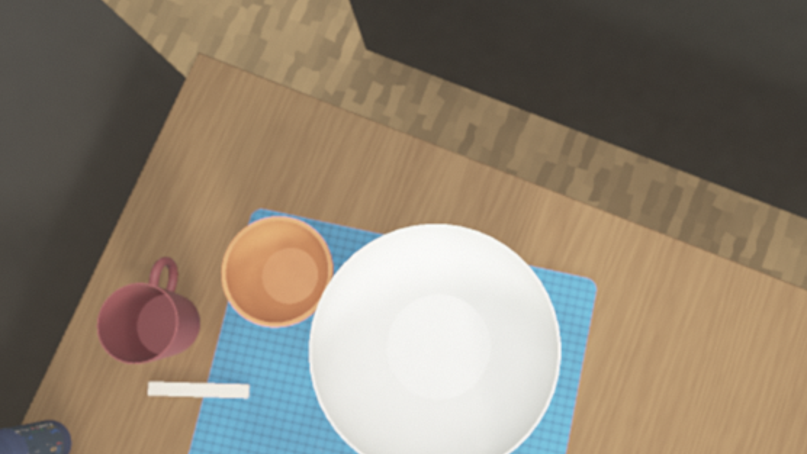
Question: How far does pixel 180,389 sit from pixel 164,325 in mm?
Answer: 72mm

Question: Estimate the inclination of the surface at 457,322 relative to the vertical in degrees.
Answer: 90 degrees

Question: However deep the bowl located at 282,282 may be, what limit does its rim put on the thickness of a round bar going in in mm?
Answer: 107mm

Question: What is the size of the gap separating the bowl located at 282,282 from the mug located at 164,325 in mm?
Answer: 47mm

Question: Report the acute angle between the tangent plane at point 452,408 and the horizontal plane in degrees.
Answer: 41 degrees

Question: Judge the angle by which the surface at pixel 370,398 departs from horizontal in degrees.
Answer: 49 degrees

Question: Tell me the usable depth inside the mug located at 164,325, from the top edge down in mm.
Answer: 74mm

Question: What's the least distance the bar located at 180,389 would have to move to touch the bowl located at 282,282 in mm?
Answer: 79mm

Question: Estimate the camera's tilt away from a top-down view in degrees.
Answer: 10 degrees

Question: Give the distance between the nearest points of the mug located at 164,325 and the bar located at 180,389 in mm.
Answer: 28mm

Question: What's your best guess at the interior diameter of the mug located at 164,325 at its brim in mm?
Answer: 79mm

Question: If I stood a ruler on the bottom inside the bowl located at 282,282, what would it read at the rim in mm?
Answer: 57mm

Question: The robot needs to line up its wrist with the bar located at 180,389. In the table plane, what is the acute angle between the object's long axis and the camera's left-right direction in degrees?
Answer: 2 degrees

